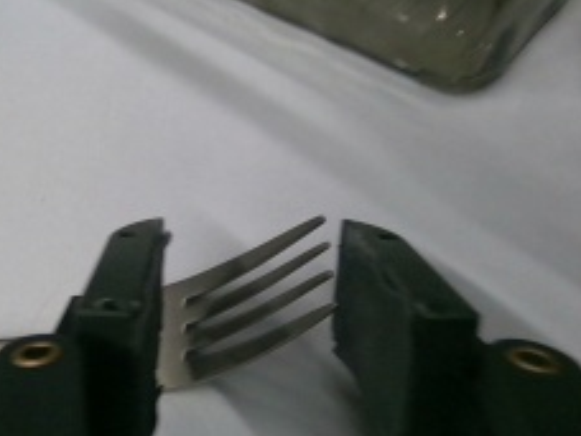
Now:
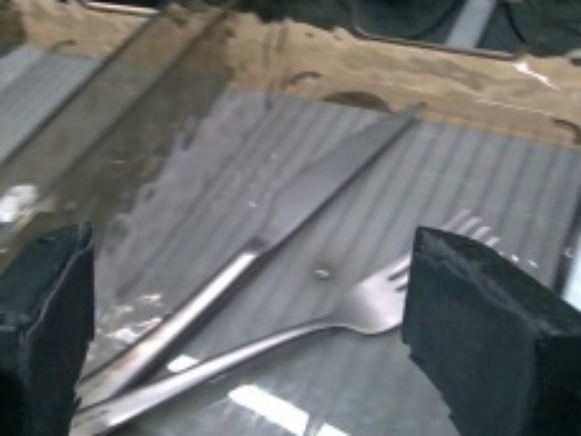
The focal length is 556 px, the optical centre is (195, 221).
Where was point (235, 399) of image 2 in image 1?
out of view
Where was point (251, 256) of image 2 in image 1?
out of view
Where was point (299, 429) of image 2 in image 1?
out of view
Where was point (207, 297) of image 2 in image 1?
out of view
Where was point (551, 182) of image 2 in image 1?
out of view
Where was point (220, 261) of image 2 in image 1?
out of view
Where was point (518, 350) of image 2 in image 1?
on the gripper
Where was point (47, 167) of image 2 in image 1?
out of view
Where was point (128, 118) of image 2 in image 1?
out of view
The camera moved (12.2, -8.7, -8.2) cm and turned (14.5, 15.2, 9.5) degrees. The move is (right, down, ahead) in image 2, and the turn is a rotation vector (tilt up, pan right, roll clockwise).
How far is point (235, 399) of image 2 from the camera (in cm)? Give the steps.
Same point in image 1: out of view, so can't triangulate
Estimated depth ≈ 20.8 cm
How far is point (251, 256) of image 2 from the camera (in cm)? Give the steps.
Same point in image 1: out of view, so can't triangulate
Estimated depth ≈ 24.4 cm
